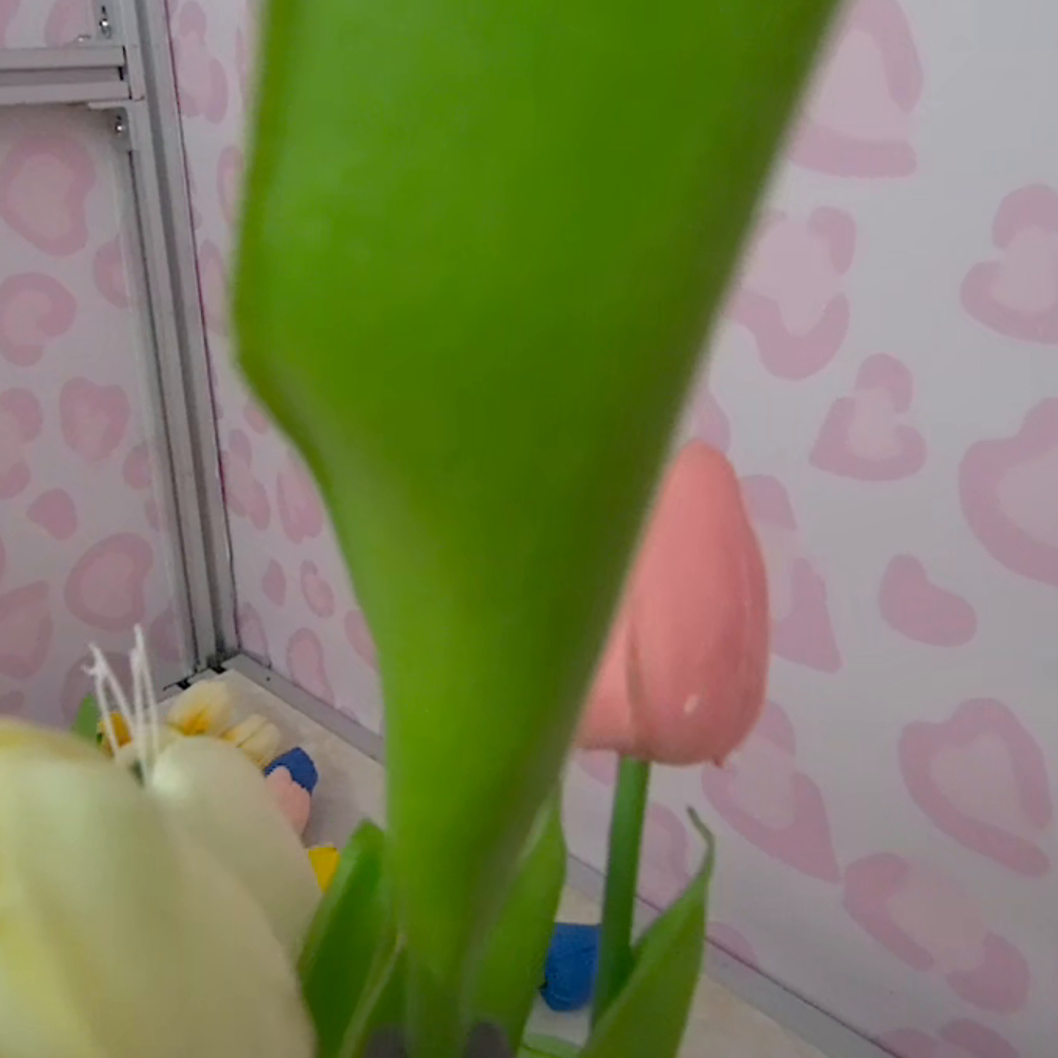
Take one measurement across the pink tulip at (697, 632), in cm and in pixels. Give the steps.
True size ≈ 3.9 cm
Edges: (656, 761), (742, 496)
Size in pixels = sqrt((742 - 656)^2 + (761 - 496)^2) = 279 px
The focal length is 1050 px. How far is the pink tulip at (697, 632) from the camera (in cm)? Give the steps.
Distance = focal length * true size / size in pixels = 1050 * 3.9 / 279 = 14.7 cm
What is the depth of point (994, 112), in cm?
34.7
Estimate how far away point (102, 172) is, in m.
0.707
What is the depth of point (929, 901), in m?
0.432
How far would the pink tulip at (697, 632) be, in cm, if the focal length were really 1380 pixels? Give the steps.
Distance = focal length * true size / size in pixels = 1380 * 3.9 / 279 = 19.3 cm
